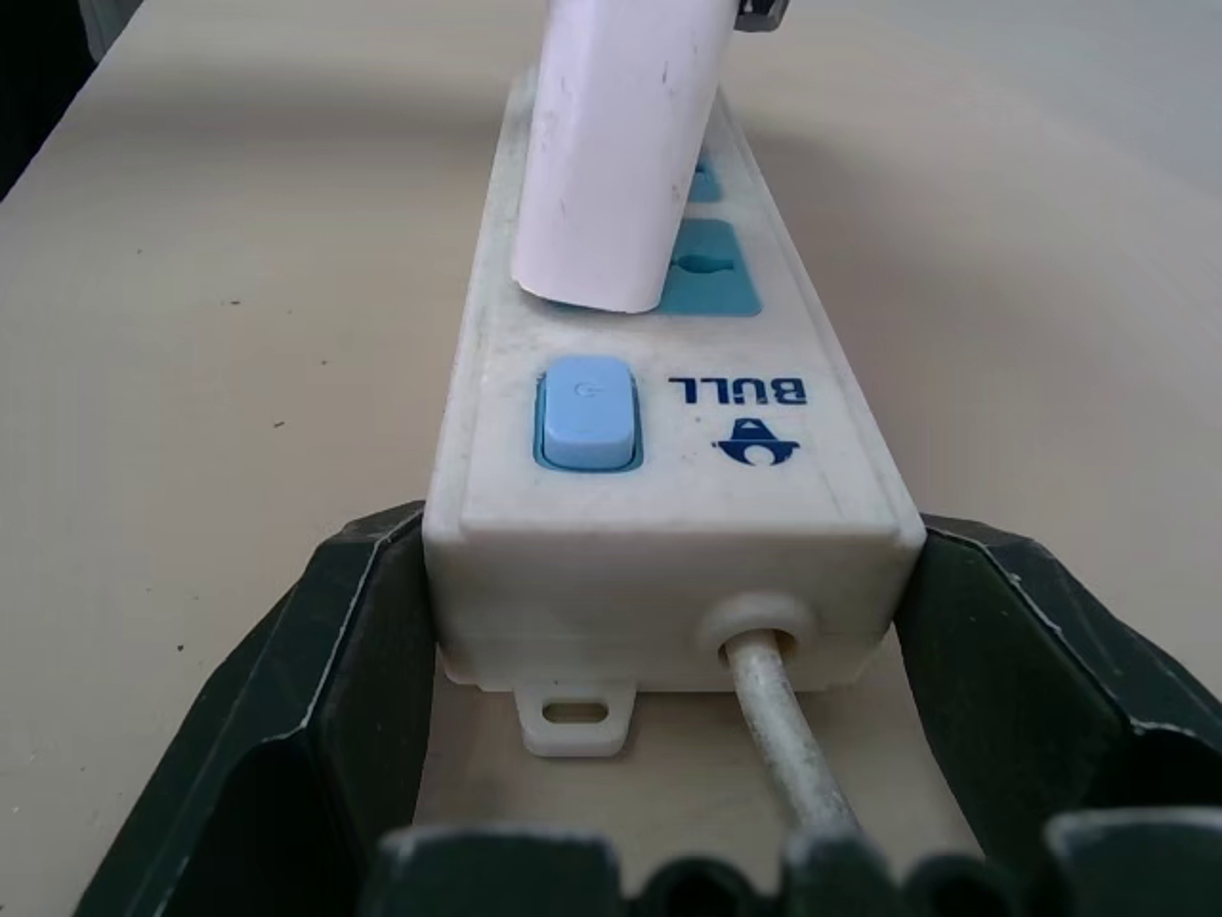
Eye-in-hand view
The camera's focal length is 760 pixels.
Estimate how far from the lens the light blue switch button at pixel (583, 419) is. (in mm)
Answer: 84 mm.
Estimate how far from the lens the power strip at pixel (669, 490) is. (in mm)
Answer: 82 mm.
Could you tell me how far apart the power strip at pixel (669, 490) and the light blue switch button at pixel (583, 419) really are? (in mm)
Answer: 12 mm.
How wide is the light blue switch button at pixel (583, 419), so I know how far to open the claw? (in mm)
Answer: 10 mm.
